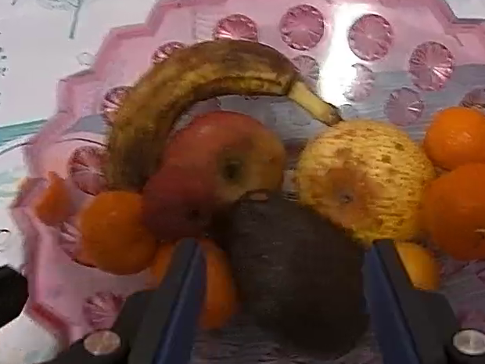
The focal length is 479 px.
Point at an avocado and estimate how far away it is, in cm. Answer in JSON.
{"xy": [299, 277], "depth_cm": 18.2}
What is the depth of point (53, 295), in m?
0.183
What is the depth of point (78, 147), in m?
0.244
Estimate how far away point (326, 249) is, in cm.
19.0
